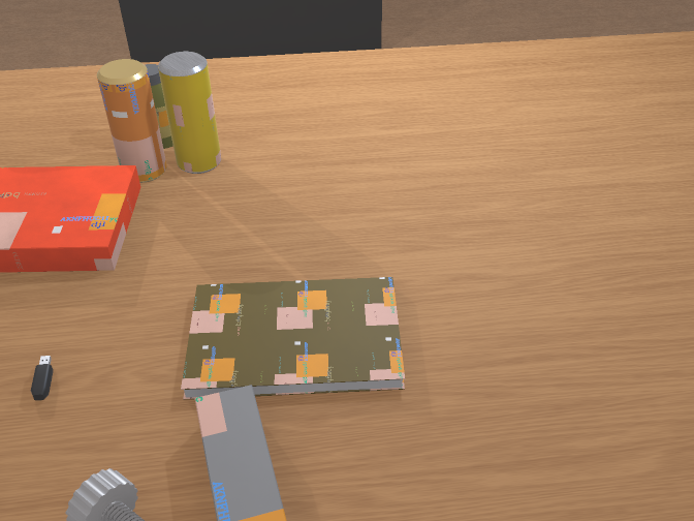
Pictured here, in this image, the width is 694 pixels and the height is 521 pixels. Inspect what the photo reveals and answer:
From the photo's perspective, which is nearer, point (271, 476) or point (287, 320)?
point (271, 476)

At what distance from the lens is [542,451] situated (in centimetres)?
63.7

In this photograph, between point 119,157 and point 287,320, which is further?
point 119,157

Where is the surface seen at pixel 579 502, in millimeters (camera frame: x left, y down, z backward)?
(-179, 186, -601)

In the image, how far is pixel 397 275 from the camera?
80.0cm

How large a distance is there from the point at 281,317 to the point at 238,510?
0.706 ft

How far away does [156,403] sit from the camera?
2.241 feet

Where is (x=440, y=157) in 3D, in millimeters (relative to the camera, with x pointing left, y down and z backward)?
(-114, -125, -958)

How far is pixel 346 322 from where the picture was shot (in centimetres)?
73.2

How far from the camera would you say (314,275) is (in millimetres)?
802

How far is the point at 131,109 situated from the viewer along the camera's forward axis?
862 mm

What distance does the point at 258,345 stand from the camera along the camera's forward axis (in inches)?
28.02

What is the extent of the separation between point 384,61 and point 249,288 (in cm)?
51.6

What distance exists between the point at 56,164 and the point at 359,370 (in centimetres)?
49.9

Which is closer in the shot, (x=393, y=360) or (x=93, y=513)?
(x=93, y=513)

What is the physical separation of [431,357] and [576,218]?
0.874 ft

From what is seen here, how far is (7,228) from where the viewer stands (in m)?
0.817
